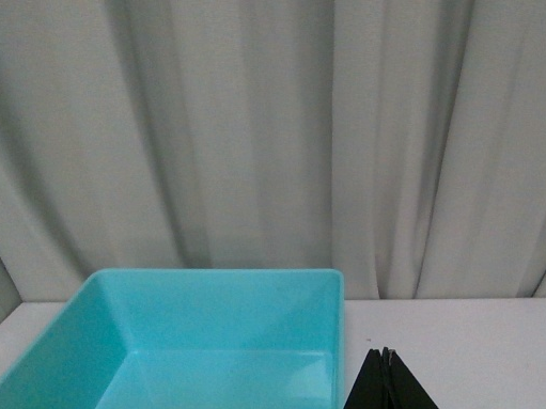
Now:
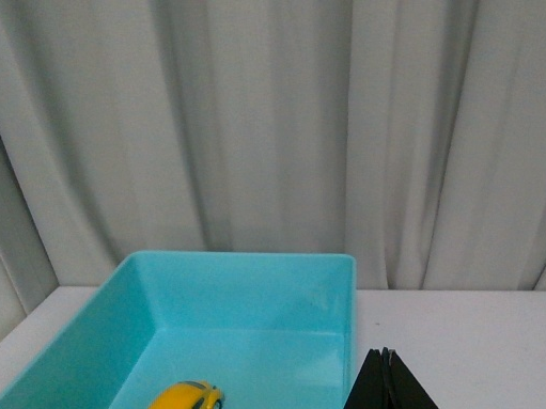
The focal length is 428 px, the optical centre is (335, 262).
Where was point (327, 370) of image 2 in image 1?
[314, 395]
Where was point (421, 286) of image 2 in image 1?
[414, 295]
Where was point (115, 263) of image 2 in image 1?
[82, 278]
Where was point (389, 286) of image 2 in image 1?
[380, 296]
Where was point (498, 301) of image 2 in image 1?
[496, 310]
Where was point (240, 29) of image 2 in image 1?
[209, 18]
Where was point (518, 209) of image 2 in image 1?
[519, 214]
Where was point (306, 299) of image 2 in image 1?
[290, 317]
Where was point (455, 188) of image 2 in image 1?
[451, 193]
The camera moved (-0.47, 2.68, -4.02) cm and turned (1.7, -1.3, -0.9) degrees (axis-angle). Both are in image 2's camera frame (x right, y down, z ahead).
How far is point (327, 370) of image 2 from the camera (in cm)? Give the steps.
Same point in image 1: (314, 395)
Lens distortion: small
With the camera's turn undone = (314, 395) rotated by (-1.7, 1.3, 0.9) degrees = (321, 409)
Parallax in y = 409 − 370 = 39 px
Pixels from centre = 409 − 262 = 147 px
Depth = (focal length × move down − pixels from centre × move ahead) / parallax = (428 × 2.68 − 147 × (-4.02)) / 39 = (1147.04 − (-590.94)) / 39 = 1737.98 / 39 = 44.6 cm
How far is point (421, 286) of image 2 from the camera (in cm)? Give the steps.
Same point in image 1: (414, 295)
Lens distortion: small
With the camera's turn undone = (414, 295) rotated by (-1.7, 1.3, 0.9) degrees = (424, 309)
Parallax in y = 309 − 286 = 23 px
Pixels from centre = 309 − 262 = 47 px
Depth = (focal length × move down − pixels from centre × move ahead) / parallax = (428 × 2.68 − 47 × (-4.02)) / 23 = (1147.04 − (-188.94)) / 23 = 1335.98 / 23 = 58.1 cm
